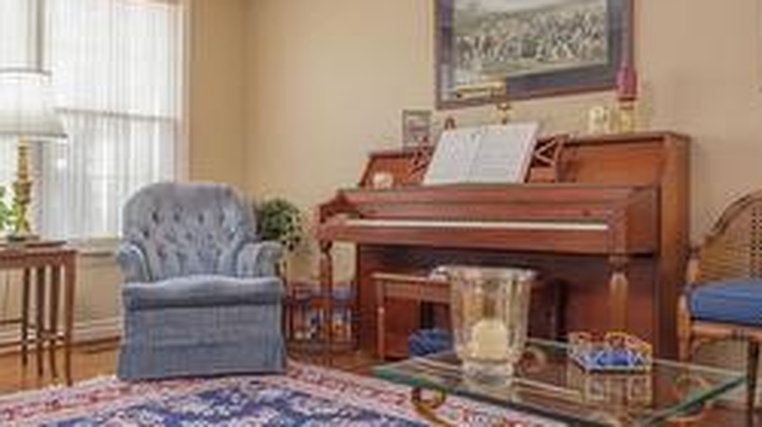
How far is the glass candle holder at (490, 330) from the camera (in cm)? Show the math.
Endpoints: (492, 267), (492, 379)
Physical span ~ 29.9 cm
Apparent span = 379 - 267 = 112 px
Focal length ~ 760 px
Depth = focal length * physical span / apparent span = 760 * 29.9 / 112 = 202.9 cm
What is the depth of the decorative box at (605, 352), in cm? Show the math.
Endpoints: (567, 351), (652, 353)
Physical span ~ 22.3 cm
Apparent span = sqrt((652 - 567)**2 + (353 - 351)**2) = 85 px
Depth = focal length * physical span / apparent span = 760 * 22.3 / 85 = 199.4 cm
